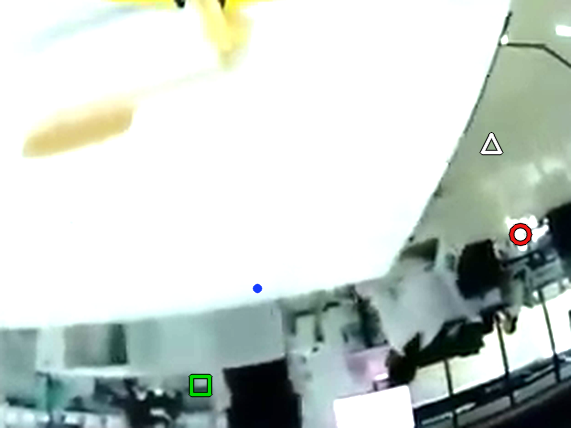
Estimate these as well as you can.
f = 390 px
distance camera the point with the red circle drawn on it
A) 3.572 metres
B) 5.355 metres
A

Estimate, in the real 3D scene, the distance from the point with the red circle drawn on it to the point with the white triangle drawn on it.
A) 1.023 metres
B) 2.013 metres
B

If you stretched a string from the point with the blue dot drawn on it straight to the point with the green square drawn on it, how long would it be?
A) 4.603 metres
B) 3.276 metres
B

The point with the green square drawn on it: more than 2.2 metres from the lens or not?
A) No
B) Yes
B

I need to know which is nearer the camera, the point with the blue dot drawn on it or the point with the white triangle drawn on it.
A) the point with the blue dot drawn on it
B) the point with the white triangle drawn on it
A

